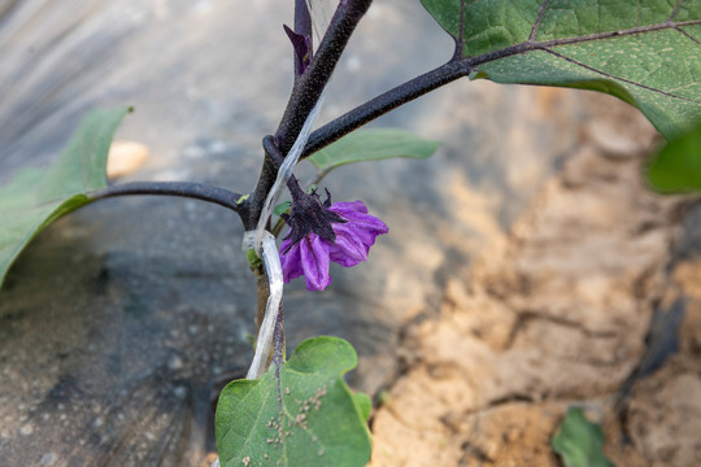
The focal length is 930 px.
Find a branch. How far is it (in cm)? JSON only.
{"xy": [386, 104], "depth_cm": 35.7}
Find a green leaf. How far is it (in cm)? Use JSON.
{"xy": [371, 148], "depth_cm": 45.7}
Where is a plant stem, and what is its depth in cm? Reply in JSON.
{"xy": [173, 191], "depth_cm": 40.2}
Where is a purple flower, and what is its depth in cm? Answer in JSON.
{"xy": [326, 239], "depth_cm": 36.1}
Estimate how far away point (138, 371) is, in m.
0.469
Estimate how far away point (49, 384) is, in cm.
44.9
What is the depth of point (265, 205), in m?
0.378
